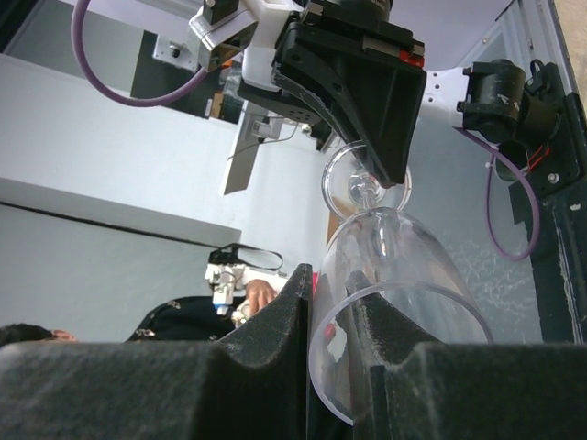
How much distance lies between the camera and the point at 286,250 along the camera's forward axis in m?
2.733

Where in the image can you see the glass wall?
[388, 266]

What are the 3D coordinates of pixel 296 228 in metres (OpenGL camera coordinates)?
(0.030, -0.062, -2.813)

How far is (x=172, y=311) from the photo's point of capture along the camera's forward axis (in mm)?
1045

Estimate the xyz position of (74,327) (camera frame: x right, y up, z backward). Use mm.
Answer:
(-1303, -648, -2507)

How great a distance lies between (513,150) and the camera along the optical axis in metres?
0.564

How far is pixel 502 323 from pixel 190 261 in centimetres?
252.7

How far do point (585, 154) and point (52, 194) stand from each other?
2804 mm

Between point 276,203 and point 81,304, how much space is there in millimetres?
1371

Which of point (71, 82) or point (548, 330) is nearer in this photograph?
point (548, 330)

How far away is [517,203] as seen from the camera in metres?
0.548

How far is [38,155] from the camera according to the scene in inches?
101.90

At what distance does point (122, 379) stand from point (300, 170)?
9.812 feet

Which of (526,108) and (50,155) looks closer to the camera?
(526,108)

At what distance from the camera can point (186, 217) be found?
2658mm

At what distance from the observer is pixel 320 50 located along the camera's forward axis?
24.2 cm

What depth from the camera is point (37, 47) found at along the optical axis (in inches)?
119.04

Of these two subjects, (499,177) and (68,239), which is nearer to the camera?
(499,177)
